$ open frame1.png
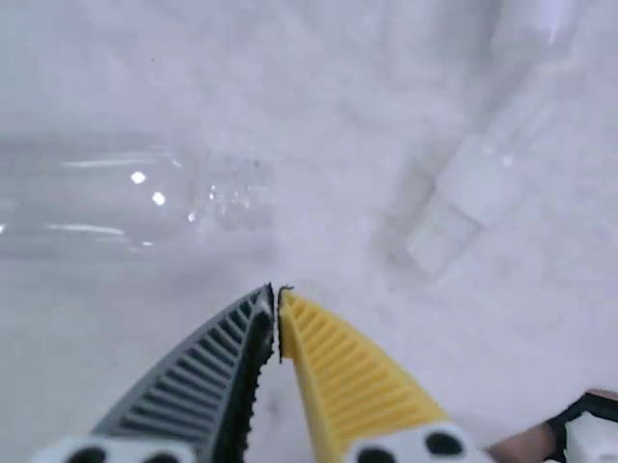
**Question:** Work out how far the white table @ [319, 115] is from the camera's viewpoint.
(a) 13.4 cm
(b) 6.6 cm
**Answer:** (a) 13.4 cm

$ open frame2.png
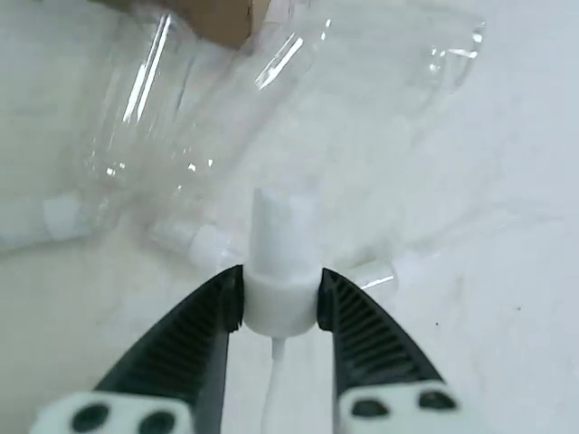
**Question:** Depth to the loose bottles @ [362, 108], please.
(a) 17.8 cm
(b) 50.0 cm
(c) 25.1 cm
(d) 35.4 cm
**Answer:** (c) 25.1 cm

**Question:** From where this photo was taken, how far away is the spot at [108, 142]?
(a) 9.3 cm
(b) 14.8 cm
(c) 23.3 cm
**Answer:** (c) 23.3 cm

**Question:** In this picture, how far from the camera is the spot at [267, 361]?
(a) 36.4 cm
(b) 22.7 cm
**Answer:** (b) 22.7 cm

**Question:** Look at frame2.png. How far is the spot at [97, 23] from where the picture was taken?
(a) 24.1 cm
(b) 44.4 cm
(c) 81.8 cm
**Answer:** (a) 24.1 cm

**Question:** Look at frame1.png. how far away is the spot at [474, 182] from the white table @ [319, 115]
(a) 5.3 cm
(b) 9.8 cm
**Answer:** (a) 5.3 cm

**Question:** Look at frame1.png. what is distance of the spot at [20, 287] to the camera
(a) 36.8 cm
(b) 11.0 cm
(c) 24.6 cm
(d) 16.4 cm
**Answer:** (d) 16.4 cm

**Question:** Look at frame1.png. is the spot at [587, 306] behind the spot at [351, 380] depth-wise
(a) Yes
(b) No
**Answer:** (a) Yes

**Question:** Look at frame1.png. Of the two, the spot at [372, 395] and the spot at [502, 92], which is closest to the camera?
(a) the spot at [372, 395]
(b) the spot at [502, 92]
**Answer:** (a) the spot at [372, 395]

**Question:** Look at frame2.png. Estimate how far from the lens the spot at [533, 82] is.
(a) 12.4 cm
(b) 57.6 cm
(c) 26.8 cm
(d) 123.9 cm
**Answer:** (c) 26.8 cm

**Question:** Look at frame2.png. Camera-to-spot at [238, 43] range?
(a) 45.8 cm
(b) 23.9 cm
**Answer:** (b) 23.9 cm

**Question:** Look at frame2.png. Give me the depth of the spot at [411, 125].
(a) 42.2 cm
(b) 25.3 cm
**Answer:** (b) 25.3 cm

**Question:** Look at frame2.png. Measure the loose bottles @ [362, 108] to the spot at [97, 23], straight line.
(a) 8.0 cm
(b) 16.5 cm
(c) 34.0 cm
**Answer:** (b) 16.5 cm

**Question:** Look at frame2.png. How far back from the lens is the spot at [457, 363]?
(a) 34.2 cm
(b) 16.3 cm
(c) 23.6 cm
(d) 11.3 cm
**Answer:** (c) 23.6 cm

